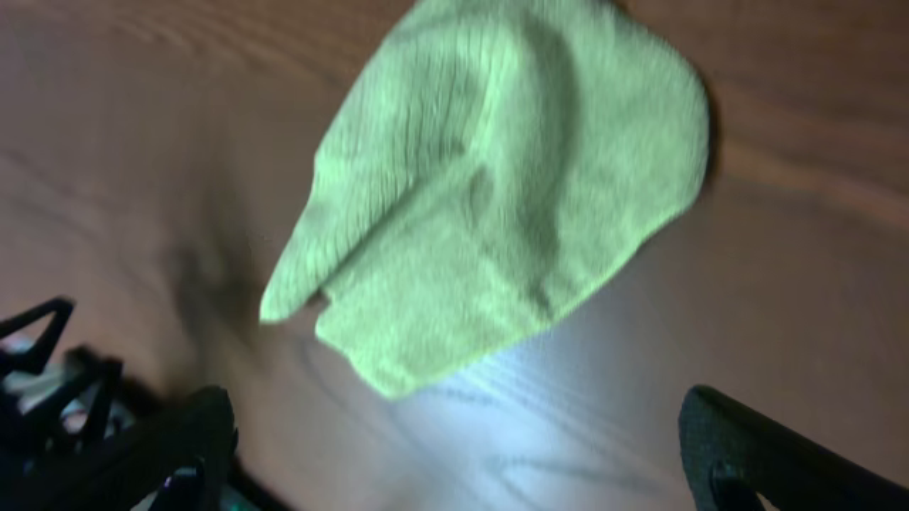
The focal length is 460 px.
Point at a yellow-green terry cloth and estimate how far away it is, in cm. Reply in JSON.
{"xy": [513, 154], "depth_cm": 26.0}
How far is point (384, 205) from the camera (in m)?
0.300
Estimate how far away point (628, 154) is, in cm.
25.6
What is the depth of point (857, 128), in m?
0.212
